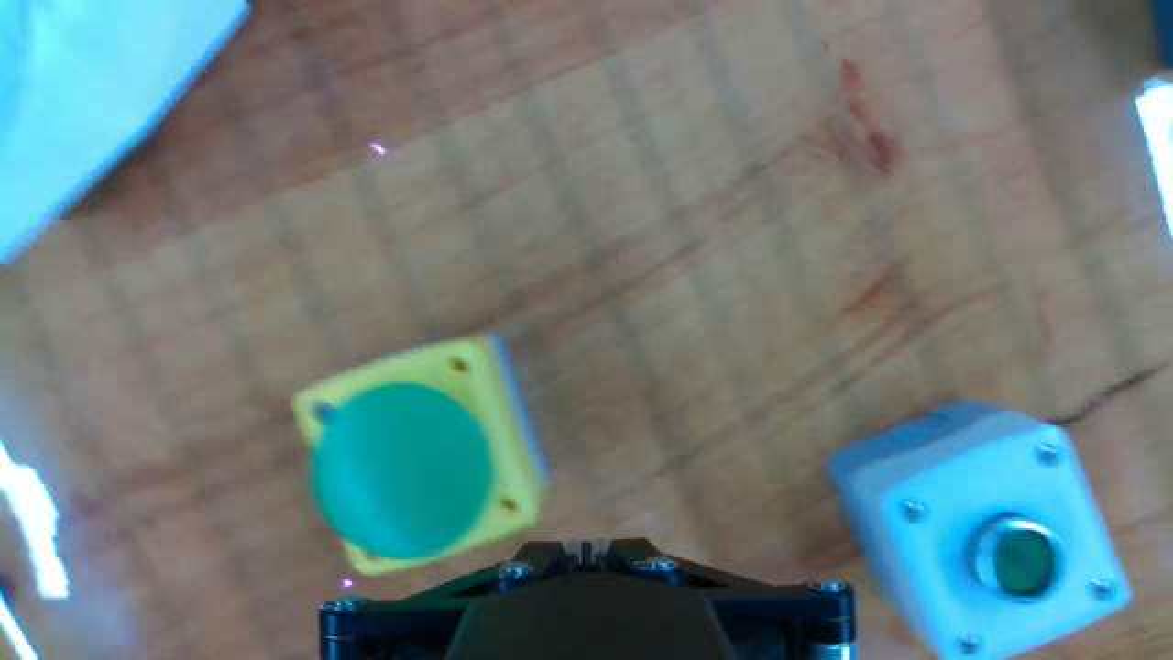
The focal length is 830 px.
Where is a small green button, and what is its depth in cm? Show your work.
Position in the image: (400, 466)
Endpoints: (312, 471), (492, 471)
Apparent span = 492 - 312 = 180 px
Real span ≈ 6.1 cm
Depth = focal length * real span / apparent span = 830 * 6.1 / 180 = 28.1 cm
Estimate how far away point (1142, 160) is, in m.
0.360
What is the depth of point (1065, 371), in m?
0.367
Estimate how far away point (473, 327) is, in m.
0.367
